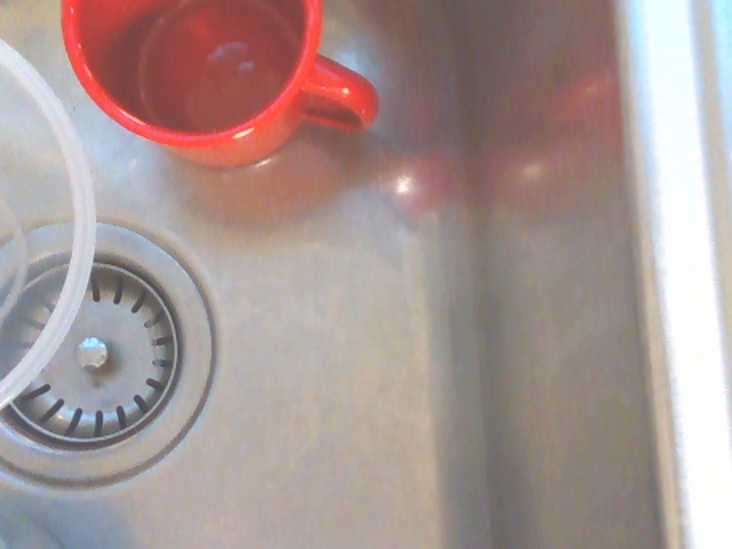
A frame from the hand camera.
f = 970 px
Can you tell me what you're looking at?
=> I'm looking down into a metal sink with a red mug, a drain with a slotted strainer, and part of a clear round container at the left edge.
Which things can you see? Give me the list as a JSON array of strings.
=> ["red mug", "metal sink", "drain strainer", "clear round container"]
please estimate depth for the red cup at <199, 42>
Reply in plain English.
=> Its depth is about 16in.
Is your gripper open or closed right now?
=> I can't tell, because no gripper fingers are clearly visible in this view.
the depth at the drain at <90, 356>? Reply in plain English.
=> Approximately 15in.
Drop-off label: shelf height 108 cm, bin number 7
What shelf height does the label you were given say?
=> The label gives a shelf height of 108 cm.
